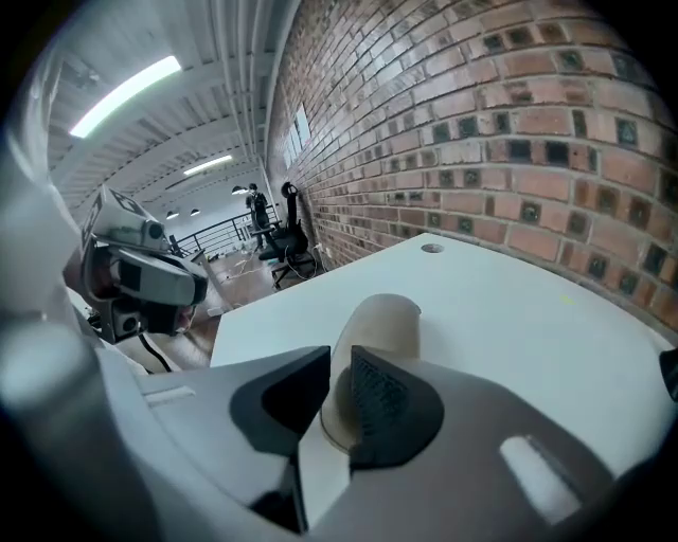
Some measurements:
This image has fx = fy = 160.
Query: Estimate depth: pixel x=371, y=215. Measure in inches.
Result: 28.5 in.
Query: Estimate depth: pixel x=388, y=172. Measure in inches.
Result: 20.4 in.
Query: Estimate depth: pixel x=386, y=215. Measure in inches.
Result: 24.7 in.
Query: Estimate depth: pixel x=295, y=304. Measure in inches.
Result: 11.5 in.
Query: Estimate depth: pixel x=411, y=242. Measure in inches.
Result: 16.8 in.
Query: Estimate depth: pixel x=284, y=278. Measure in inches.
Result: 79.6 in.
